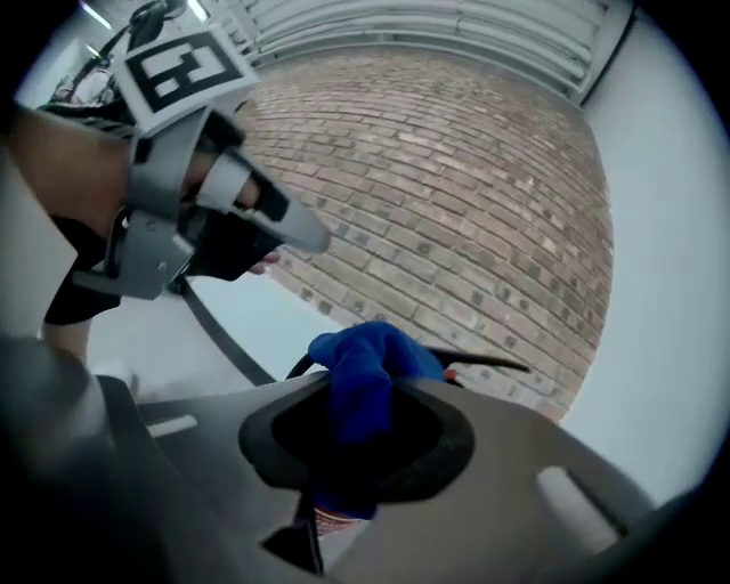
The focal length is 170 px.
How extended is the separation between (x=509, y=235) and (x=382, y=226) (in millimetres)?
391

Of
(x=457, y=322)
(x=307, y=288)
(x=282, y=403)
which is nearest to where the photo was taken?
(x=282, y=403)

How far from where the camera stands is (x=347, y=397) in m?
0.075

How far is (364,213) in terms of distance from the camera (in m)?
0.511

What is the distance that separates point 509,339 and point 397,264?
387 millimetres

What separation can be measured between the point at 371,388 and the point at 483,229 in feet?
1.797

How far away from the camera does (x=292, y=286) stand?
52.9 cm

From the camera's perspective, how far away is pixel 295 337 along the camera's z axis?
0.481 metres

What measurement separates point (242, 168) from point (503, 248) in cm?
59.3

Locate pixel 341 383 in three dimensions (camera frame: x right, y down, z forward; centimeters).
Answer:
(-1.0, 4.8, 7.8)

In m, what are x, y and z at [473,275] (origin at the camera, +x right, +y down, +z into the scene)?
(0.308, -0.031, 0.428)

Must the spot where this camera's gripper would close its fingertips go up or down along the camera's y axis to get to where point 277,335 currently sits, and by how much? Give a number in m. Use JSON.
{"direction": "down", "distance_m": 0.098}

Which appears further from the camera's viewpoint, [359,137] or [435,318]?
[359,137]

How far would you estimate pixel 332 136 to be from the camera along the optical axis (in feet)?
1.915

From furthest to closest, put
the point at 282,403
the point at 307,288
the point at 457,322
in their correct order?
the point at 307,288 → the point at 457,322 → the point at 282,403

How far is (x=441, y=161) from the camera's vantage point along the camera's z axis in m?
0.482

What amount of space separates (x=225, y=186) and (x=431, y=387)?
0.151 metres

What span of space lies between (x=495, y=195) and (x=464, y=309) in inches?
15.25

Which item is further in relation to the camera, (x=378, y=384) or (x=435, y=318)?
(x=435, y=318)

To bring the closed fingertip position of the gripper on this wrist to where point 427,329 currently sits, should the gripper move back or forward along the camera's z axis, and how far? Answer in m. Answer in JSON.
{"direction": "forward", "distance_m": 0.331}

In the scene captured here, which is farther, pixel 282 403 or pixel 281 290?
pixel 281 290

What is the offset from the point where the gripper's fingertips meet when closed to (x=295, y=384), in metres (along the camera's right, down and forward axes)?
(-0.027, -0.002, -0.028)

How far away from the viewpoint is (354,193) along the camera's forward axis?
20.77 inches

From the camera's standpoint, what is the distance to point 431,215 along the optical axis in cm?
47.0

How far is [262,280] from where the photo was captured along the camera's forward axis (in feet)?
1.764

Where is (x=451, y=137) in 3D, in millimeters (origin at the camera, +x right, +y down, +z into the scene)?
(333, -562, 486)

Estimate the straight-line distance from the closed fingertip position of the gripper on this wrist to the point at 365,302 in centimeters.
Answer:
37.2
